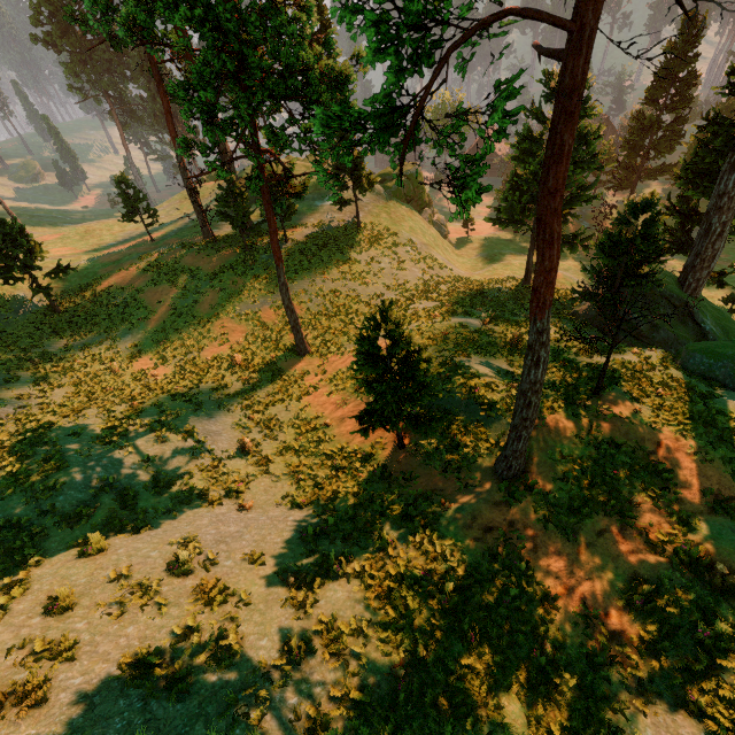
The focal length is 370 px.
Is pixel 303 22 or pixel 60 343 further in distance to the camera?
pixel 60 343

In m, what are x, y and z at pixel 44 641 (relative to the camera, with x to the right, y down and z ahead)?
(-6.14, 5.20, 6.98)

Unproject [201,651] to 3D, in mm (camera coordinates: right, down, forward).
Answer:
(-3293, 5641, 7293)

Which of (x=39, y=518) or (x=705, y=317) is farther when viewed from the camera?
(x=705, y=317)

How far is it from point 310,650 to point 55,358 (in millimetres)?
24963

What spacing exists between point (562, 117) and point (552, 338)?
15.2 metres

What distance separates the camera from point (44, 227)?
5631cm

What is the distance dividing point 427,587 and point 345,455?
659 cm

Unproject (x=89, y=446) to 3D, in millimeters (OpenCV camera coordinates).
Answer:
(-10704, 3024, 14125)

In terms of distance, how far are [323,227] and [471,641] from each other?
114 feet

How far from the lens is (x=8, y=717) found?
5719 mm

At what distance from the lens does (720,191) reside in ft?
68.4

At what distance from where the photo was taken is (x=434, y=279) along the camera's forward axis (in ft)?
112

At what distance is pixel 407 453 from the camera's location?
45.3ft

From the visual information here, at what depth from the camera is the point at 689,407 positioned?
1374 centimetres

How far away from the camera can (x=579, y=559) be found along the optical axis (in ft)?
31.6

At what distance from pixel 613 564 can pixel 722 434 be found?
680 centimetres

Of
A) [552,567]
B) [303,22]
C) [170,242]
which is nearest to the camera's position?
[552,567]

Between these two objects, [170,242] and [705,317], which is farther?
[170,242]

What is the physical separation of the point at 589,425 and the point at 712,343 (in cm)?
1115

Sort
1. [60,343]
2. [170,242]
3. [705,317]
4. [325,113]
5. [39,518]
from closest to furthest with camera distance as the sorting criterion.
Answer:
[325,113], [39,518], [705,317], [60,343], [170,242]

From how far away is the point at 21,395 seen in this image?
18.2 meters

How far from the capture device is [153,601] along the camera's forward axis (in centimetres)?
829
